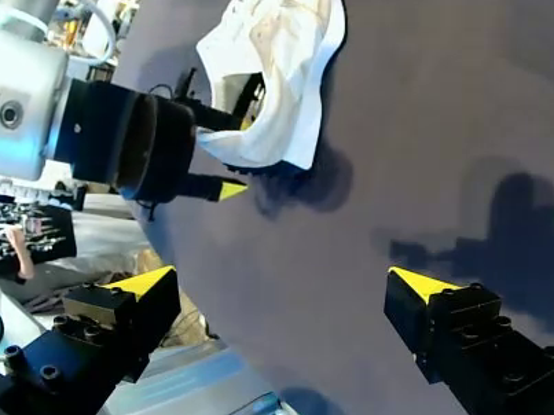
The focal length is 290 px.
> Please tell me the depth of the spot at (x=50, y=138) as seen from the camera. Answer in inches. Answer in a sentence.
The spot at (x=50, y=138) is at a depth of 5 in.
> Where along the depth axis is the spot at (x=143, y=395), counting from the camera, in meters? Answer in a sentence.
In camera coordinates, the spot at (x=143, y=395) has a depth of 0.50 m.
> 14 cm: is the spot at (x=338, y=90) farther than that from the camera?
Yes
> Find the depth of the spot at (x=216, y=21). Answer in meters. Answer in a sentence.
The spot at (x=216, y=21) has a depth from the camera of 0.42 m.
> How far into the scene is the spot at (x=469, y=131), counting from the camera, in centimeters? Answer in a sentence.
Relative to the camera, the spot at (x=469, y=131) sits at a depth of 21 cm.
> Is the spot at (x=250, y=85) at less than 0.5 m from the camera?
Yes
